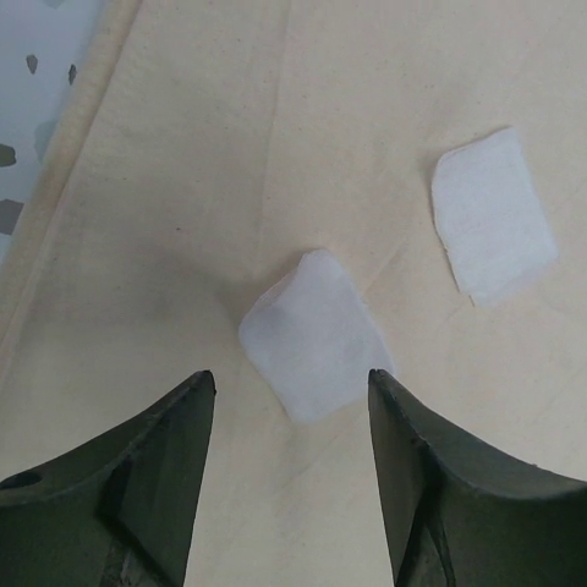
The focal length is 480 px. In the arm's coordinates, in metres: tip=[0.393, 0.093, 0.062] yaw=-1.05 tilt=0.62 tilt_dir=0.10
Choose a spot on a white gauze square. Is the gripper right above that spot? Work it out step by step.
White gauze square: at (312, 339)
Going straight down, the gripper lands at: (266, 331)
Error right in the image ~ 0.019 m
Error up in the image ~ -0.005 m
Image right, in the arm's axes = (cos(yaw), sin(yaw)) = (cos(-1.05), sin(-1.05)) = (0.498, -0.867)
Image up, in the arm's axes = (-sin(yaw), cos(yaw)) = (0.867, 0.498)
Move = error right * image right + error up * image up = 0.019 * (0.498, -0.867) + (-0.005) * (0.867, 0.498) = (0.005, -0.019) m
Target = tip + move = (0.393, 0.093) + (0.005, -0.019) = (0.398, 0.074) m
Length of the move = sqrt(0.005**2 + (-0.019)**2) = 0.01965 m
Lined up (within 0.02 m)? 0.01965 < 0.02, so yes
